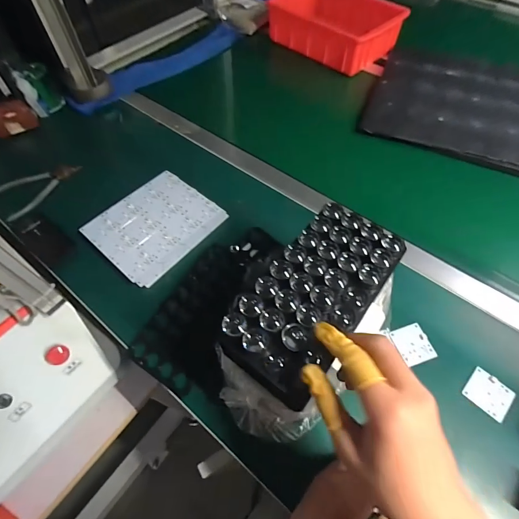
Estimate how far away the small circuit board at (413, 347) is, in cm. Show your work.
Opposite edges: (403, 326), (423, 362)
Actual span ≈ 5.5 cm
Apparent span = √((423 − 403)² + (362 − 326)²) = 41 px
Focal length ≈ 320 px
Depth = focal length × actual span ÷ apparent span = 320 × 5.5 ÷ 41 = 42.9 cm
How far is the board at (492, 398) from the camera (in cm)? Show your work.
Opposite edges: (469, 378), (509, 409)
Actual span ≈ 6.2 cm
Apparent span = √((509 − 469)² + (409 − 378)²) = 51 px
Depth = focal length × actual span ÷ apparent span = 320 × 6.2 ÷ 51 = 38.9 cm
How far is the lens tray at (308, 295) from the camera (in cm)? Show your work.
Opposite edges: (356, 213), (251, 377)
Actual span ≈ 18.7 cm
Apparent span = √((356 − 251)² + (377 − 213)²) = 195 px
Depth = focal length × actual span ÷ apparent span = 320 × 18.7 ÷ 195 = 30.7 cm
